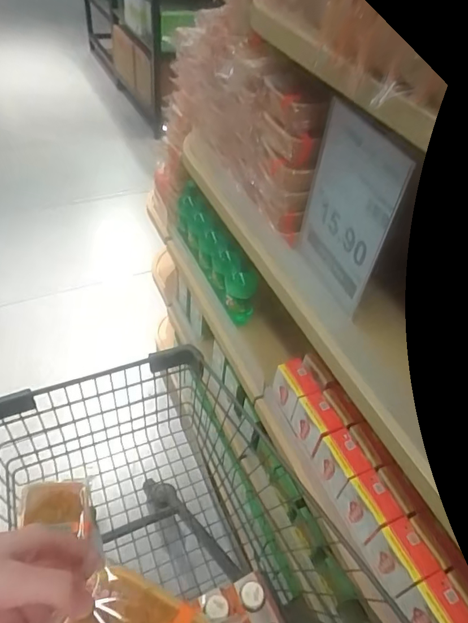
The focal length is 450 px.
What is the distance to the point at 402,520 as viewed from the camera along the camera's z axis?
0.56 metres

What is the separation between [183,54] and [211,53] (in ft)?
0.64

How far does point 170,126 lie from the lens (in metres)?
1.08

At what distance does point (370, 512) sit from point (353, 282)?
11.62 inches

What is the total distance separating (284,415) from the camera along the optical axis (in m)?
0.73

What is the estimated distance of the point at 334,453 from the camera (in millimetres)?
625

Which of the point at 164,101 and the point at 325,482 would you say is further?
the point at 164,101

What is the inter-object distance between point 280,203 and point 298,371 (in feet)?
0.87

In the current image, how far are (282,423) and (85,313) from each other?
1219mm

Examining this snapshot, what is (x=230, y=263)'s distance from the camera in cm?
87.9

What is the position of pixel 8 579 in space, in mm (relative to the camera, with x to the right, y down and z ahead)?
(-129, 154, 258)

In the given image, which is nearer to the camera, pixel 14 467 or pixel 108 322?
pixel 14 467

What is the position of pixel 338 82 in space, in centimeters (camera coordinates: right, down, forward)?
(9.8, -21.5, 42.3)

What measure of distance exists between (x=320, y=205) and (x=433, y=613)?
1.602ft

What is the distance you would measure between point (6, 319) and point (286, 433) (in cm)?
131.8

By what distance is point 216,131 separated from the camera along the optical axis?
2.461 ft

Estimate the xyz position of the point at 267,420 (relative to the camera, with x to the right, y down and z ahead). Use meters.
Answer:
(0.057, 0.187, 0.771)

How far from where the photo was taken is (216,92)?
0.76 m

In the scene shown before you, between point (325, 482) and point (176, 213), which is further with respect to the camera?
point (176, 213)

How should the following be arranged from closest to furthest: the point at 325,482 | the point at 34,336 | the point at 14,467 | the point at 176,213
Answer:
the point at 325,482
the point at 14,467
the point at 176,213
the point at 34,336

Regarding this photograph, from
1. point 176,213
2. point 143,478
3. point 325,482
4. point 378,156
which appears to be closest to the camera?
point 378,156

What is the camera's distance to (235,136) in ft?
2.19

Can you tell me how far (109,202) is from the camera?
2319 millimetres
